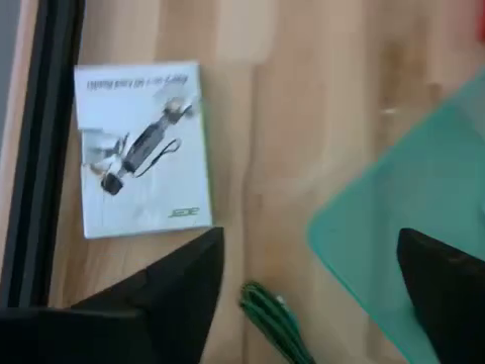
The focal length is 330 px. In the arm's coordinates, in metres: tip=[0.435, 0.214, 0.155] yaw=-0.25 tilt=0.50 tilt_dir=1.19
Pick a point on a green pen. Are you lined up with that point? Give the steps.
Green pen: at (273, 322)
Where the gripper would land: (286, 236)
Error right in the image ~ -0.009 m
Error up in the image ~ -0.059 m
Image right, in the arm's axes = (cos(yaw), sin(yaw)) = (cos(-0.25), sin(-0.25)) = (0.969, -0.247)
Image up, in the arm's axes = (-sin(yaw), cos(yaw)) = (0.247, 0.969)
Move = error right * image right + error up * image up = -0.009 * (0.969, -0.247) + (-0.059) * (0.247, 0.969) = (-0.023, -0.055) m
New position = tip + move = (0.435, 0.214) + (-0.023, -0.055) = (0.412, 0.159) m
Length of the move = sqrt((-0.023)**2 + (-0.055)**2) = 0.060 m
Lined up (within 0.02 m)? 0.060 >= 0.02, so no
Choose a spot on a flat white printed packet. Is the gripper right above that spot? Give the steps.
Flat white printed packet: at (139, 151)
Where the gripper would land: (286, 236)
Error right in the image ~ -0.098 m
Error up in the image ~ 0.056 m
Image right, in the arm's axes = (cos(yaw), sin(yaw)) = (cos(-0.25), sin(-0.25)) = (0.969, -0.247)
Image up, in the arm's axes = (-sin(yaw), cos(yaw)) = (0.247, 0.969)
Move = error right * image right + error up * image up = -0.098 * (0.969, -0.247) + 0.056 * (0.247, 0.969) = (-0.081, 0.078) m
New position = tip + move = (0.435, 0.214) + (-0.081, 0.078) = (0.354, 0.292) m
Length of the move = sqrt((-0.081)**2 + 0.078**2) = 0.112 m
Lined up (within 0.02 m)? 0.112 >= 0.02, so no
